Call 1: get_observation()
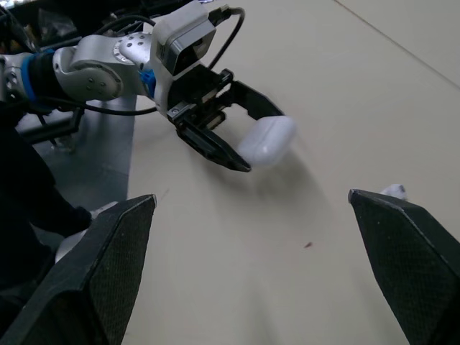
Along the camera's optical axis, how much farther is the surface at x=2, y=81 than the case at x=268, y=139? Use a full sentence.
The offset in depth of the surface at x=2, y=81 relative to the case at x=268, y=139 is 75 mm.
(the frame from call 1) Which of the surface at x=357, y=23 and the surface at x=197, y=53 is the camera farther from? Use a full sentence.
Checking the surface at x=357, y=23 against the surface at x=197, y=53, the farther from the camera turns out to be the surface at x=357, y=23.
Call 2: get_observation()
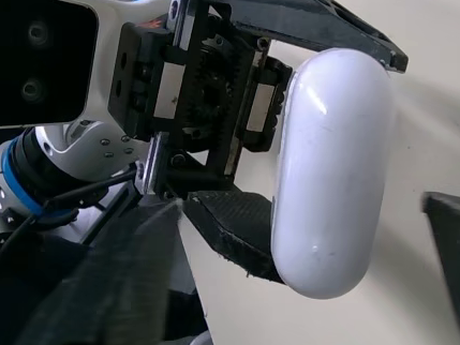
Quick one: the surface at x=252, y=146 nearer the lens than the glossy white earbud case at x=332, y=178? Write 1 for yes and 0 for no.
0
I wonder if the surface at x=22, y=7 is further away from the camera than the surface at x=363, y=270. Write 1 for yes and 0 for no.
1
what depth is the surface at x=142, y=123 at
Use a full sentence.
The camera is separated from the surface at x=142, y=123 by 146 mm.
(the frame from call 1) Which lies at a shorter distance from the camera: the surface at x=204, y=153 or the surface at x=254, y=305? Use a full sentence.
Between the surface at x=204, y=153 and the surface at x=254, y=305, the one that comes first in depth is the surface at x=254, y=305.
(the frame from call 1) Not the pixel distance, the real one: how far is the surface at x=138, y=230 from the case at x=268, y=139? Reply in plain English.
Straight-line distance, the surface at x=138, y=230 to the case at x=268, y=139: 170 mm.
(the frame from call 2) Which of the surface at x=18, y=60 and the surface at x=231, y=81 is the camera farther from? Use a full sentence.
Of the surface at x=18, y=60 and the surface at x=231, y=81, the camera is farther from the surface at x=231, y=81.
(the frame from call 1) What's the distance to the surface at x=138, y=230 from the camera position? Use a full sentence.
Measured from the camera, the surface at x=138, y=230 is 85 mm away.
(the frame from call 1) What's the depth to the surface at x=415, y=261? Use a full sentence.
Along the camera's viewing axis, the surface at x=415, y=261 is 67 mm out.
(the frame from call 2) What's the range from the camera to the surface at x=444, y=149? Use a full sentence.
Along the camera's viewing axis, the surface at x=444, y=149 is 173 mm out.
